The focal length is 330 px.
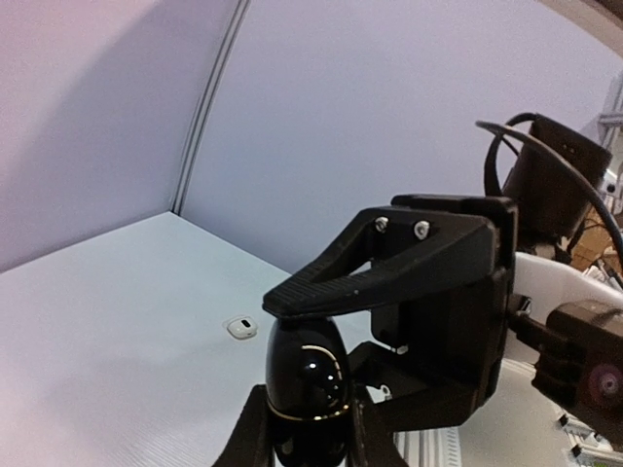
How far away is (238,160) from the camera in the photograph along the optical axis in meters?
0.884

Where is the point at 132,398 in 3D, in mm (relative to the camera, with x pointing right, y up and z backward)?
(-237, -229, -365)

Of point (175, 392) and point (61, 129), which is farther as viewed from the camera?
point (61, 129)

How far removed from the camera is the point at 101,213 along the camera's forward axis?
0.663 meters

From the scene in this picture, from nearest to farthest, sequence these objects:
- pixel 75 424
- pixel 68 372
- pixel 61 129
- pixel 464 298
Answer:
pixel 464 298 → pixel 75 424 → pixel 68 372 → pixel 61 129

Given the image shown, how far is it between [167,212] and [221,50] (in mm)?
489

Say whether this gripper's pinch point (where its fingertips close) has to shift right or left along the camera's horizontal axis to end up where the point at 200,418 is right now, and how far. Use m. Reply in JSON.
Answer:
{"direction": "left", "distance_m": 0.148}

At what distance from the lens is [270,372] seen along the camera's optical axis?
8.6 cm

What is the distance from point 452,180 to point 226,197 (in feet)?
1.998

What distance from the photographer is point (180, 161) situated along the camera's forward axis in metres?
0.898

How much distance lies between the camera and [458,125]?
2.355 feet

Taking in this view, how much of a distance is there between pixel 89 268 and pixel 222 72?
61.4 cm

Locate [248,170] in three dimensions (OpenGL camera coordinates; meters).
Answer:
(-0.163, 0.158, -0.885)

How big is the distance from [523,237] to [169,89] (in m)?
0.782

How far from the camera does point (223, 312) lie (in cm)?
61.4

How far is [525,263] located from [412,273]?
2.88 inches

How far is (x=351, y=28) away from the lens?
0.720 metres

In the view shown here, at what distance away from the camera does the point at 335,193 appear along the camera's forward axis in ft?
2.749

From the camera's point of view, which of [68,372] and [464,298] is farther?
[68,372]

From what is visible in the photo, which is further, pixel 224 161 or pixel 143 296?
pixel 224 161

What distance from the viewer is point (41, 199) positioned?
47.4cm

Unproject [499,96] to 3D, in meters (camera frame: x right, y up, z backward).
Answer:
(0.463, 0.319, -0.669)

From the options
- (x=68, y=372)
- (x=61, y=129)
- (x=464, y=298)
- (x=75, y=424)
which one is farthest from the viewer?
(x=61, y=129)

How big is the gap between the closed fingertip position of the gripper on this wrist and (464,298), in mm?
74

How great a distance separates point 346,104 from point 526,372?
0.928 metres

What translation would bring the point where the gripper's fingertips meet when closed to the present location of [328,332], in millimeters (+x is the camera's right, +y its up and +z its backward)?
(6, 22, -4)

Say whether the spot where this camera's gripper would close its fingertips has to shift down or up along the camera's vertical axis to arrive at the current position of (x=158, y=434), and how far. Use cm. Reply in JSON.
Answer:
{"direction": "down", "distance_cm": 20.7}
